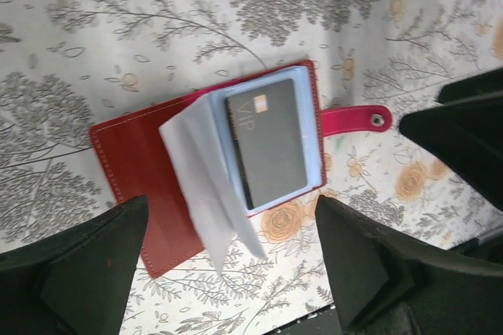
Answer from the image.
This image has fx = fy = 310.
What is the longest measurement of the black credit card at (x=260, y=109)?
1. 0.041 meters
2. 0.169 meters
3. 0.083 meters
3
